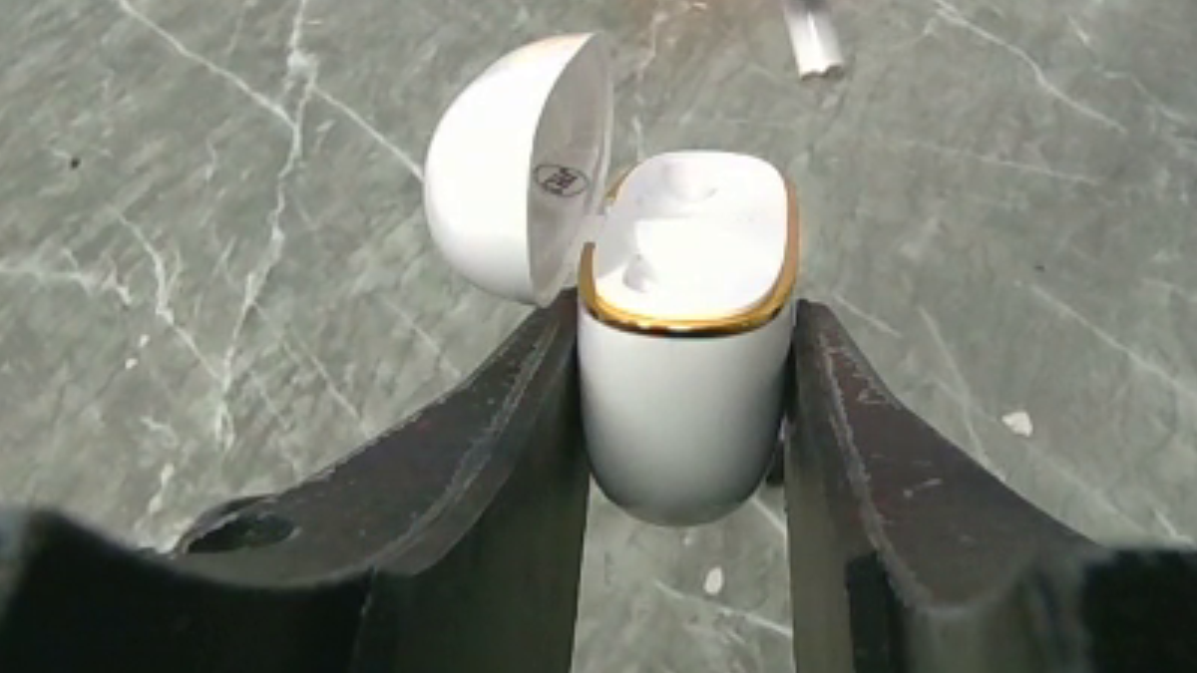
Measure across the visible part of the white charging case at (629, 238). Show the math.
Actual size ~ 5.4 cm
Edges: (507, 58), (774, 452)
Size in pixels = sqrt((774 - 507)**2 + (452 - 58)**2) = 476 px
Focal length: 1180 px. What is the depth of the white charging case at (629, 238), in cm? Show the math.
Depth = focal length * actual size / size in pixels = 1180 * 5.4 / 476 = 13.4 cm
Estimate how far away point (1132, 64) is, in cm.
49.3
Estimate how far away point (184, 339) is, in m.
0.417
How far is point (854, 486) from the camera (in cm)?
8.8
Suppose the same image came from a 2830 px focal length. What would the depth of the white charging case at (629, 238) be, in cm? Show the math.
Depth = focal length * actual size / size in pixels = 2830 * 5.4 / 476 = 32.1 cm
